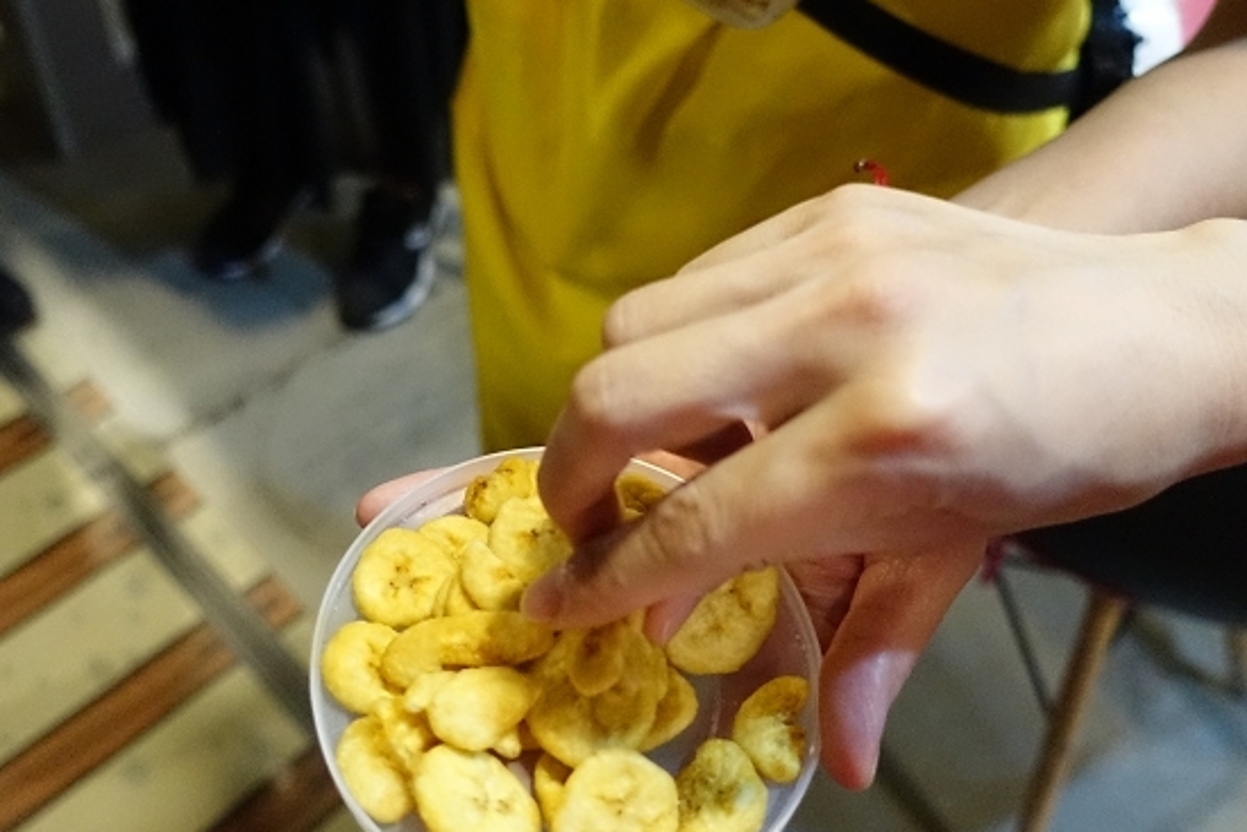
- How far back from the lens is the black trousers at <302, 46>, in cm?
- 209.9 cm
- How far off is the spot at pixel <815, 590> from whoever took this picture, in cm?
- 113.3 cm
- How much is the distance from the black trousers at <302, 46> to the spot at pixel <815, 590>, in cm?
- 123.2 cm
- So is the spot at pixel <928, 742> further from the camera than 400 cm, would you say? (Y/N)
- N
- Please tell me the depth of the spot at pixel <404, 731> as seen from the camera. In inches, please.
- 42.5 in
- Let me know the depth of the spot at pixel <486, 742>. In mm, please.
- 1081 mm
